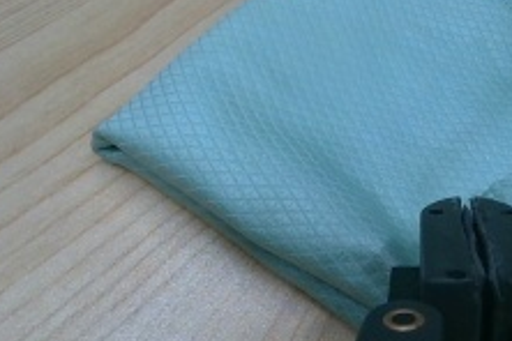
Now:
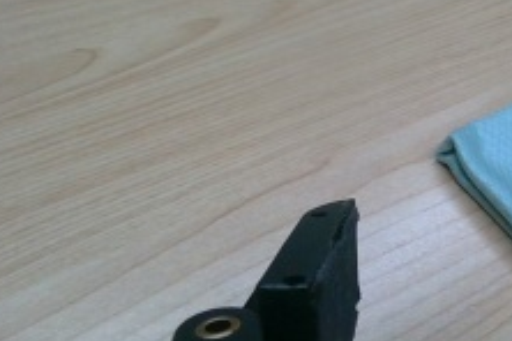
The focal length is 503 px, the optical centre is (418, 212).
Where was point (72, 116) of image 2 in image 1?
out of view
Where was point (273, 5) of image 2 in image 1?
out of view
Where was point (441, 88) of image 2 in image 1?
out of view
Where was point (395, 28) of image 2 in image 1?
out of view
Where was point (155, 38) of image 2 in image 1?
out of view
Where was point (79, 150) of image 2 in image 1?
out of view
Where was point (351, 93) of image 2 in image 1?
out of view
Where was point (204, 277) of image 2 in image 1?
out of view
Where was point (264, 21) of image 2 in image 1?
out of view
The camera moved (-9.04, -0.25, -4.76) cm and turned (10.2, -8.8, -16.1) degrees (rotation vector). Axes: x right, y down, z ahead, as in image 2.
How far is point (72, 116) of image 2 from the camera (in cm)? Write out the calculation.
Same point in image 1: out of view, so can't triangulate
Depth by eye ≈ 17.5 cm
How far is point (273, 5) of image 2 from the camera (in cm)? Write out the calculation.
Same point in image 1: out of view, so can't triangulate
Depth by eye ≈ 23.2 cm
